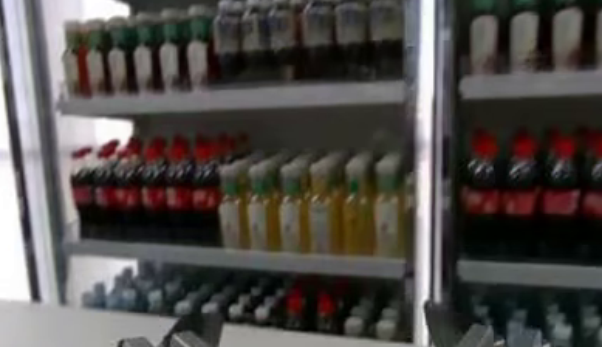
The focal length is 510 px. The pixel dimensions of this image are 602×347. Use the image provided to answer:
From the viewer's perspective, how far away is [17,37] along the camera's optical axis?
2183mm

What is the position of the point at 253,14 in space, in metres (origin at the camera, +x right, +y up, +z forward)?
(-0.104, 0.343, 1.143)

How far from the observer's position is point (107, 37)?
1.29 m

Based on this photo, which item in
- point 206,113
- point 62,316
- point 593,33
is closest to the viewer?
point 62,316

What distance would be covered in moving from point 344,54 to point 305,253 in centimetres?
43.3

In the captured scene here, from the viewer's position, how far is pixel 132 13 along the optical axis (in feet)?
5.37

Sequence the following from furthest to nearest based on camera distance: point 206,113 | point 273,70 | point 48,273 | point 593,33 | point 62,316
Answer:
point 48,273, point 206,113, point 273,70, point 593,33, point 62,316

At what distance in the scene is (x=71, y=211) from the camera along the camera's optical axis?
2.19 metres

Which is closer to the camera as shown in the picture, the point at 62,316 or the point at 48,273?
the point at 62,316

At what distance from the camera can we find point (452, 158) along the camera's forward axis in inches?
35.88

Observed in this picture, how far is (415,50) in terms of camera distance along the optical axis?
2.957ft

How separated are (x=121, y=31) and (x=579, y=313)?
1.23 m

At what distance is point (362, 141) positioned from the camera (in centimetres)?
137.5

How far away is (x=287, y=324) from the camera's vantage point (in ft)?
3.75

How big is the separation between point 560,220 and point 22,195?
120.6 centimetres

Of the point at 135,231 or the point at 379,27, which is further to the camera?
the point at 135,231

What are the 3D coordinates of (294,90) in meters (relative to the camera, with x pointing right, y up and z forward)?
(-0.012, 0.172, 1.091)

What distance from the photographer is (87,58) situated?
4.263 ft

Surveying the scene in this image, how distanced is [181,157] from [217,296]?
0.36m

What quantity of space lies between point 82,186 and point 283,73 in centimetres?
59.8

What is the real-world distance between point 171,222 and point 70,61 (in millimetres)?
486

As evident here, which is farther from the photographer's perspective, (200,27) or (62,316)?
(200,27)

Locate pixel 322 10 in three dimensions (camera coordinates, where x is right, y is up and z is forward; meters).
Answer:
(0.046, 0.338, 1.090)
